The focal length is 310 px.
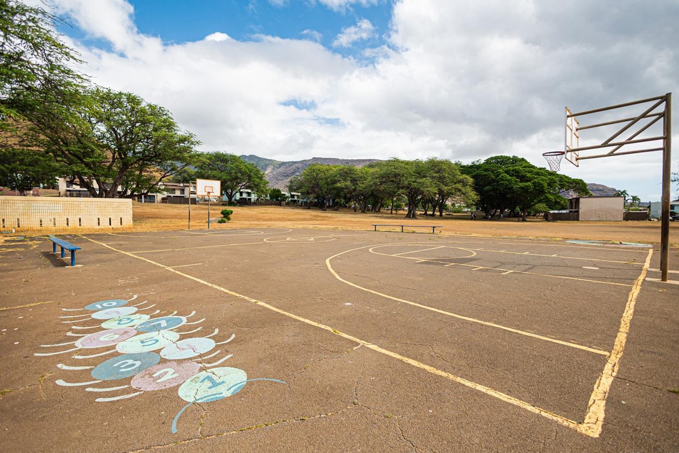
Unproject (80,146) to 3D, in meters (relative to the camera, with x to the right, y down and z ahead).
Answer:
(-21.10, -6.52, 25.29)

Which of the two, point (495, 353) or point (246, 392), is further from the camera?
point (495, 353)

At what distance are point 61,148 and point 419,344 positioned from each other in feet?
113

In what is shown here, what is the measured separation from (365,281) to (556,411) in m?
5.60

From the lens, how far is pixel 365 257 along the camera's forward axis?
12641 millimetres

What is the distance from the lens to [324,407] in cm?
306

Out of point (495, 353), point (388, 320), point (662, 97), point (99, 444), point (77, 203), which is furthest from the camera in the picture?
point (77, 203)

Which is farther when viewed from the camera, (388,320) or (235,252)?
(235,252)

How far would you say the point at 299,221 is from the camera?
41.5 metres

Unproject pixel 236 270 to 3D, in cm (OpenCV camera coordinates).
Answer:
(-321, 137, 968)

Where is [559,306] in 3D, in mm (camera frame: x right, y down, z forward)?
(4550, 1662, 6374)

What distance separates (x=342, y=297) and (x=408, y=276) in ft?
9.88

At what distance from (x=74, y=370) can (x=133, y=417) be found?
150 cm

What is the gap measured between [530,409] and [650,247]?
21166 mm

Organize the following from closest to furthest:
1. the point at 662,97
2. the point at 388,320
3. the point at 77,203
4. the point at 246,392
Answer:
the point at 246,392, the point at 388,320, the point at 662,97, the point at 77,203

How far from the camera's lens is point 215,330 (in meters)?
4.95

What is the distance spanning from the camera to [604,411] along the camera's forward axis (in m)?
3.03

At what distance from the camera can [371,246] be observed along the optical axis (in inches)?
649

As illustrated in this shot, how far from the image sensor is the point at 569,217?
208 ft

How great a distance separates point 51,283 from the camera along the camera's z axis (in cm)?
766

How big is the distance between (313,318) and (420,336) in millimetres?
1894

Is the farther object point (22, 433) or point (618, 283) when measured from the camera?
point (618, 283)

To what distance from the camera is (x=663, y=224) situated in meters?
8.92
